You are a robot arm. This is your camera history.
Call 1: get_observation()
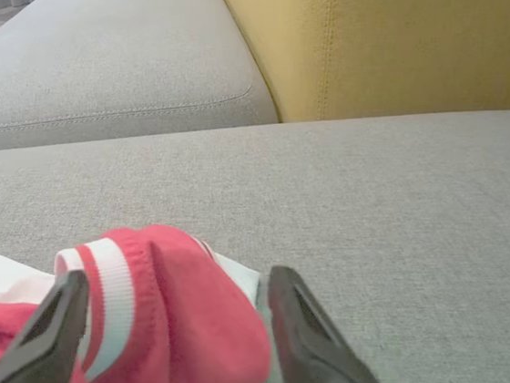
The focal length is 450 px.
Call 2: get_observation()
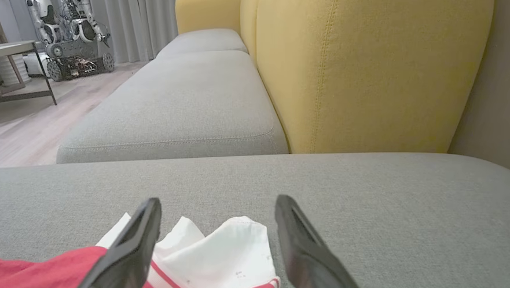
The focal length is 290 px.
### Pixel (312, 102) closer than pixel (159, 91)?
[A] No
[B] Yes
[B]

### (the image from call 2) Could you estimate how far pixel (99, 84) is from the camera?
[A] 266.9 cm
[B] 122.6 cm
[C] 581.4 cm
[A]

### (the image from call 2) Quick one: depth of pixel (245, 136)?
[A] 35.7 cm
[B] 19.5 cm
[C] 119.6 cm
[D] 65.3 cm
[D]

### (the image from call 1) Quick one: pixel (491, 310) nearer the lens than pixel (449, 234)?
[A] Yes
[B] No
[A]

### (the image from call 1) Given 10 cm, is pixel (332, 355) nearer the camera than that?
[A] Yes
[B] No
[A]

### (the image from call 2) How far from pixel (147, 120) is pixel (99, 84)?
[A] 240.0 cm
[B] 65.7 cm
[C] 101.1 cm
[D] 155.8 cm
[A]

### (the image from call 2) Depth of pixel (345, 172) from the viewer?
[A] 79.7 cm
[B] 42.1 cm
[B]

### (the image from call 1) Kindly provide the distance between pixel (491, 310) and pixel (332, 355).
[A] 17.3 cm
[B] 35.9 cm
[A]

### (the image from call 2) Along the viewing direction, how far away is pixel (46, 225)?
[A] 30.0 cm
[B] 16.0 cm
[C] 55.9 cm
[A]

